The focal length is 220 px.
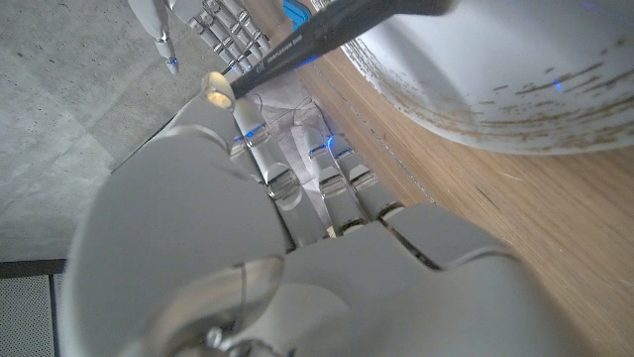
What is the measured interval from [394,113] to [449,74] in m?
0.12

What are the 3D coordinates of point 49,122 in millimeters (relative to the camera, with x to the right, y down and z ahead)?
(-869, -185, 733)

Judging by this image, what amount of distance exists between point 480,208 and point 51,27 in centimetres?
101.0

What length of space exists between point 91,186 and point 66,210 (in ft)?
0.55

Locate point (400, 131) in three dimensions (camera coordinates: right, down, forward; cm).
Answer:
(10.4, -5.6, 26.0)

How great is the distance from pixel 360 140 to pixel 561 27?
0.44 metres

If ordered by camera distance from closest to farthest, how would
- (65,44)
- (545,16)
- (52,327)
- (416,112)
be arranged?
(545,16) < (416,112) < (65,44) < (52,327)

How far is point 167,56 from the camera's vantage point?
0.35 metres

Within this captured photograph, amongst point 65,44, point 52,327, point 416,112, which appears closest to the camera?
point 416,112

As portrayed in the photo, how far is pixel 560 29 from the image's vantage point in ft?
0.23

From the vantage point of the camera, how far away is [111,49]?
0.68 m

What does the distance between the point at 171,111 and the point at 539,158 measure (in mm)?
1106

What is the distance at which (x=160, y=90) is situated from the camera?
2.775ft

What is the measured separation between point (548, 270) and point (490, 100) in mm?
148

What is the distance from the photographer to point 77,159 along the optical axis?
0.87 metres

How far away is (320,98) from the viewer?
2.097ft

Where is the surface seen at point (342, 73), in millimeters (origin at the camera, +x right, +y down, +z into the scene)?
(44, -145, 320)

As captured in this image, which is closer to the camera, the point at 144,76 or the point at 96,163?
the point at 144,76

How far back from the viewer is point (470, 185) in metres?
0.20

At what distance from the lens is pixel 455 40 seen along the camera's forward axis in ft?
0.35

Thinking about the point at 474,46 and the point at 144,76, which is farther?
the point at 144,76

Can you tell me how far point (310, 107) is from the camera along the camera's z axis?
2.404ft
